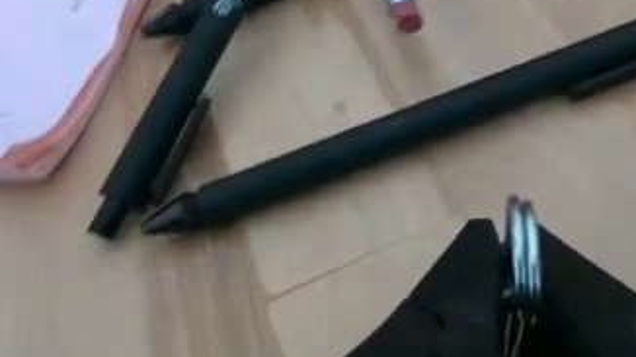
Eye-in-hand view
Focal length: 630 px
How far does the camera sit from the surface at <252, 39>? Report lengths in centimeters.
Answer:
18.8
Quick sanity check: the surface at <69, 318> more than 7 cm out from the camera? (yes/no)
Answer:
yes
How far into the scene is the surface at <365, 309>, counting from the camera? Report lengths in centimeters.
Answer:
13.6
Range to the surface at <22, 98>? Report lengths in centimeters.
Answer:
19.5
